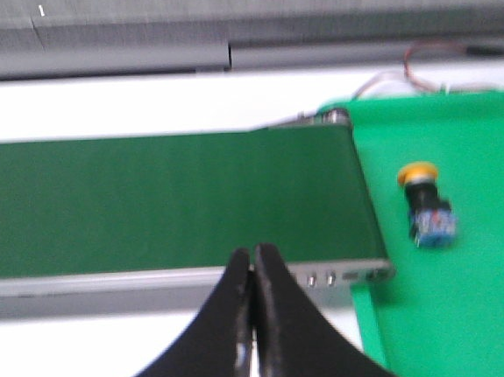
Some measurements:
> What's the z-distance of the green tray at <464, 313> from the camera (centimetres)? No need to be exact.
34 cm
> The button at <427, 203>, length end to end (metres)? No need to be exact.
0.08 m
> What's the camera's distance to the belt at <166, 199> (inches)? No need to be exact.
14 in
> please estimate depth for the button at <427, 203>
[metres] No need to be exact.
0.38 m
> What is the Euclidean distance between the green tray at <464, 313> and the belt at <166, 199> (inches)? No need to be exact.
10 in
